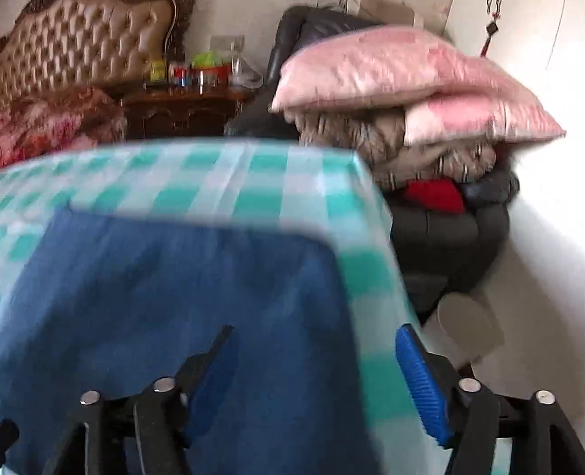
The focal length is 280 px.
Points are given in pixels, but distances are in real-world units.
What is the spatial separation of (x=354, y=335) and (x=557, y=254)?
0.756 meters

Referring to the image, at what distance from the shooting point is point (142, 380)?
0.135 metres

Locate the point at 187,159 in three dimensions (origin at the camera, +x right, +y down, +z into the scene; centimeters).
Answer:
(-17.4, -13.1, 42.7)

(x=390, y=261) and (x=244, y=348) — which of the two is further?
(x=390, y=261)

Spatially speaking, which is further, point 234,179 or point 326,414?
point 234,179

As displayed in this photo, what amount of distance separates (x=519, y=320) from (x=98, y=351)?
0.964 m

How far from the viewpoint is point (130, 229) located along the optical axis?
21.6cm

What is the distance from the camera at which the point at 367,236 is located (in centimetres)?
29.4

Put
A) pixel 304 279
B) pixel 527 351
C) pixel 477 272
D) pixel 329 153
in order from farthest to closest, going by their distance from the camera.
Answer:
pixel 477 272 > pixel 527 351 > pixel 329 153 > pixel 304 279

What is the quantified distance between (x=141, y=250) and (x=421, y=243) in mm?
660

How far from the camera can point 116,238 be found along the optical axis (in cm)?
20.9

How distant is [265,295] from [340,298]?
49mm

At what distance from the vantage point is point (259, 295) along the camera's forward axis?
18.2 cm

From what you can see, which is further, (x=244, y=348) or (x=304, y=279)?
(x=304, y=279)

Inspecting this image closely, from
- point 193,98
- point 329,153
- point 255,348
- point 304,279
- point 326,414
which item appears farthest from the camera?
point 193,98

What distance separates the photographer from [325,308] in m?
0.173

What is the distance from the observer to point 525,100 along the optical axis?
19.74 inches

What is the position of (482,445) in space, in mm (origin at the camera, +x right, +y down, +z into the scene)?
(44, 48, 40)

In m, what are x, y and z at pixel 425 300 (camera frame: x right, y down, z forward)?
(0.431, 0.203, 0.821)

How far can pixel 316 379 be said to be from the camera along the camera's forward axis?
14.0cm

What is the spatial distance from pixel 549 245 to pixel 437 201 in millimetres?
375

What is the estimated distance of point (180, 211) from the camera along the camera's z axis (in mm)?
320

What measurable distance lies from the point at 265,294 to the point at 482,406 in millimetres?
148
